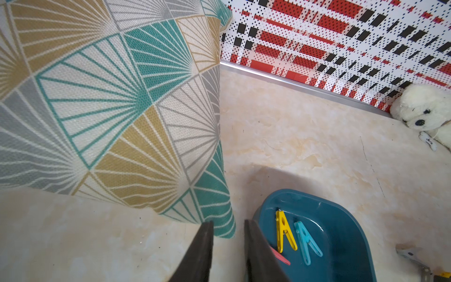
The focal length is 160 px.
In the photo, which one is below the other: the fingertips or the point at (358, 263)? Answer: The point at (358, 263) appears below the fingertips in the photo.
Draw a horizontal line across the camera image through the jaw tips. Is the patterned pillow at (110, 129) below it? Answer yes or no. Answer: No.
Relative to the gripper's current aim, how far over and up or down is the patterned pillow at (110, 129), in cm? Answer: Adjust 9.4 centimetres left and 3.7 centimetres up.
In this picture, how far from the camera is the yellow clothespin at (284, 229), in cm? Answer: I'd estimate 26.7 centimetres.
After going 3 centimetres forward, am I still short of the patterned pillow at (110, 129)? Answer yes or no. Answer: yes
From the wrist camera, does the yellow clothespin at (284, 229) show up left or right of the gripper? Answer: right
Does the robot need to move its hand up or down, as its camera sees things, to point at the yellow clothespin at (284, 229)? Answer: Move the hand down.
